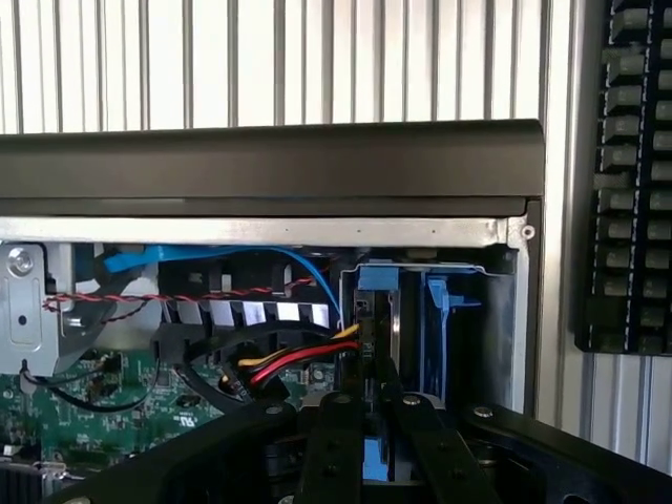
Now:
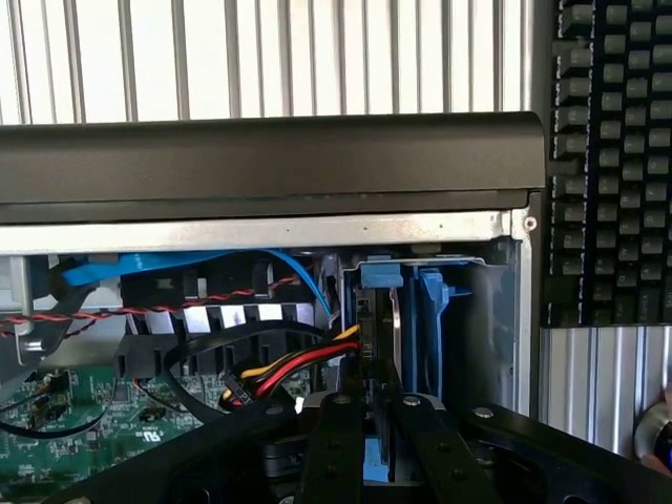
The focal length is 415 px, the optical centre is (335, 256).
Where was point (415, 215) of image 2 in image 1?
[408, 220]
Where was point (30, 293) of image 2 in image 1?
[74, 276]
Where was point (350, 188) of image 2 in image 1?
[345, 192]
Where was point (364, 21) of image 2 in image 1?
[405, 35]
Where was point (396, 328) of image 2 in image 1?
[395, 330]
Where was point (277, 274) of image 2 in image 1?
[295, 275]
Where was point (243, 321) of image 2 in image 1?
[263, 318]
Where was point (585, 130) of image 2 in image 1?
[637, 141]
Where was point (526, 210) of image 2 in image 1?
[524, 218]
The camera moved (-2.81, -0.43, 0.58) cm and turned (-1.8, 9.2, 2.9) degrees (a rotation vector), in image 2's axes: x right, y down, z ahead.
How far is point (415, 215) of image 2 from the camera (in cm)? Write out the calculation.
Same point in image 1: (408, 220)
Lens distortion: small
With the camera's turn undone = (408, 220) rotated by (1.8, -9.2, -2.9) degrees = (339, 205)
Disparity in x = 339 - 415 = -76 px
Pixels from centre = 339 - 335 = 4 px
Depth = (focal length × move right - pixels from centre × move ahead) / disparity = (415 × (-2.81) - 4 × 0.58) / (-76) = (-1166.15 - 2.32) / (-76) = -1168.47 / (-76) = 15.4 cm
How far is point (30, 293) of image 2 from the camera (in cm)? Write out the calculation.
Same point in image 1: (74, 276)
Lens distortion: small
With the camera's turn undone = (74, 276) rotated by (1.8, -9.2, -2.9) degrees = (-29, 281)
Disparity in x = -29 - 30 = -59 px
Pixels from centre = -29 - 335 = -364 px
Depth = (focal length × move right - pixels from centre × move ahead) / disparity = (415 × (-2.81) - (-364) × 0.58) / (-59) = (-1166.15 - (-211.12)) / (-59) = -955.03 / (-59) = 16.2 cm
